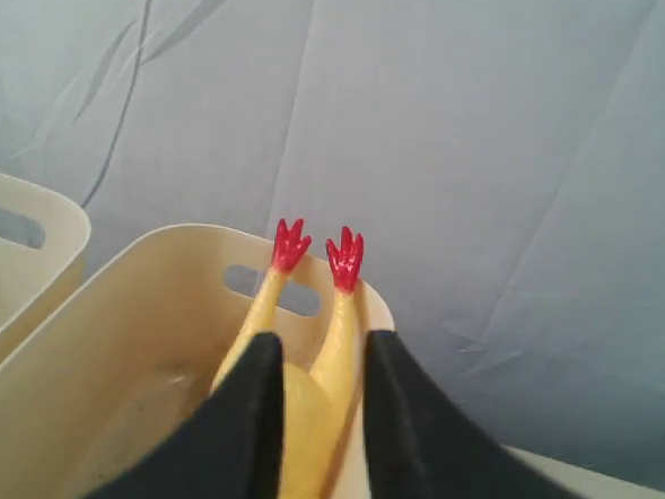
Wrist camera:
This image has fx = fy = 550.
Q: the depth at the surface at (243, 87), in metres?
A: 0.497 metres
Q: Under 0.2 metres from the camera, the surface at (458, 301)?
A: No
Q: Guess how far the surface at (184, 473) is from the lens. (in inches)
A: 2.7 inches
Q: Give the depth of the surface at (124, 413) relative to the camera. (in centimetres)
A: 41.4 centimetres
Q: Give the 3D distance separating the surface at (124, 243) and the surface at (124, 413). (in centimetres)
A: 25.1 centimetres
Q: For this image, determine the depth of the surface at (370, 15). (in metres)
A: 0.445 metres
